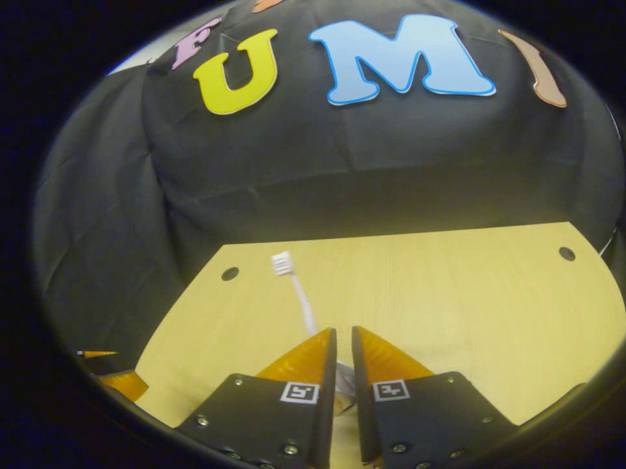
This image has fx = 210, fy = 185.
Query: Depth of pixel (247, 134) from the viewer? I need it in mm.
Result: 467
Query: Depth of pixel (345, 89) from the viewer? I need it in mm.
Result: 333
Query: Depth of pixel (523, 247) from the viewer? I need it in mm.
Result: 278
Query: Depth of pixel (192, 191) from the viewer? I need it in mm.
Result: 639
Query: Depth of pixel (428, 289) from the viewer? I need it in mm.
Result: 301
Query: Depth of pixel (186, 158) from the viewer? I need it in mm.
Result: 573
